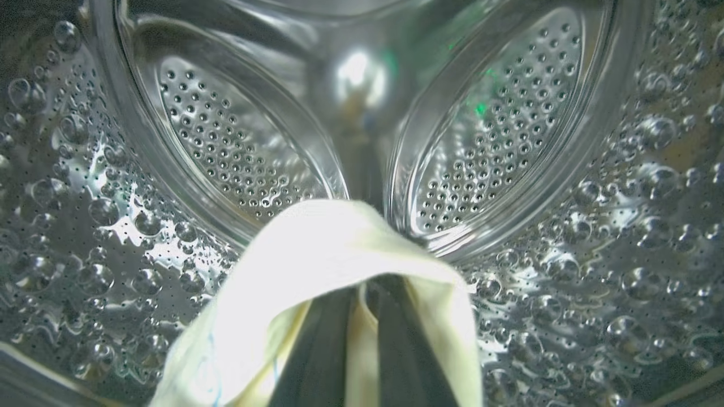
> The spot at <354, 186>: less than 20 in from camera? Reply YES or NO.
YES.
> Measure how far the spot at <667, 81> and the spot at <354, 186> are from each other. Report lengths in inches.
11.8 in.
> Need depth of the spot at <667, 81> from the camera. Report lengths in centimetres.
22.0 cm.
